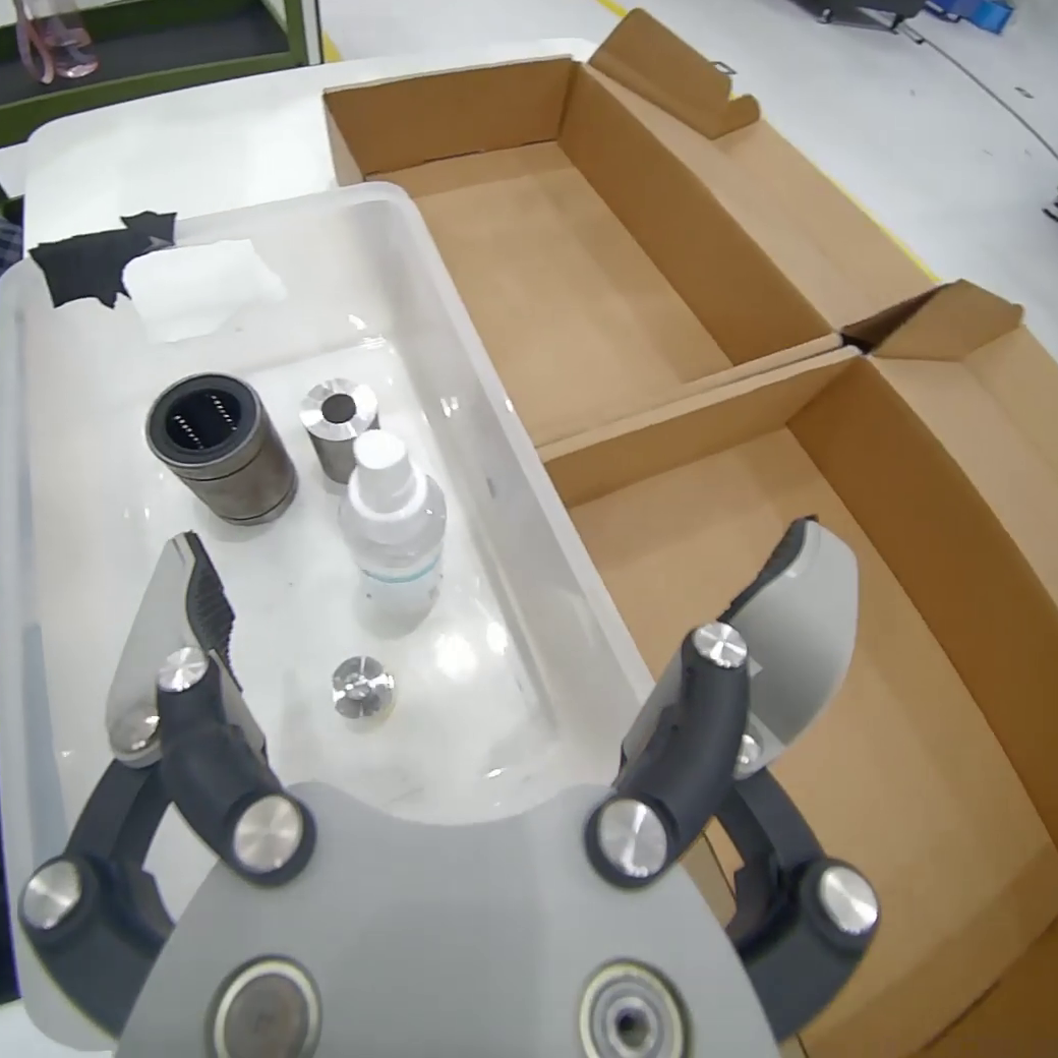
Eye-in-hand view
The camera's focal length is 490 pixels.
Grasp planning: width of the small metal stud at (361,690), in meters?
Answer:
The small metal stud at (361,690) is roughly 0.024 m across.
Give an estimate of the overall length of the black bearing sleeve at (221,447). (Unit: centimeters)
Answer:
The span of the black bearing sleeve at (221,447) along its longest direction is 8.0 cm.
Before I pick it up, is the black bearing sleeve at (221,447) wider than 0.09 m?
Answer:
No.
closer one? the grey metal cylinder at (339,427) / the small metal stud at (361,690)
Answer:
Looking at the grey metal cylinder at (339,427) and the small metal stud at (361,690), what sits nearer the lens is the small metal stud.
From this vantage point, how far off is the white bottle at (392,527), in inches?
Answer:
Seen from the camera, the white bottle at (392,527) lies at a depth of 6.8 in.
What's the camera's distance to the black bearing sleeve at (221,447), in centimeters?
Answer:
The black bearing sleeve at (221,447) appears at a camera distance of 21.4 cm.
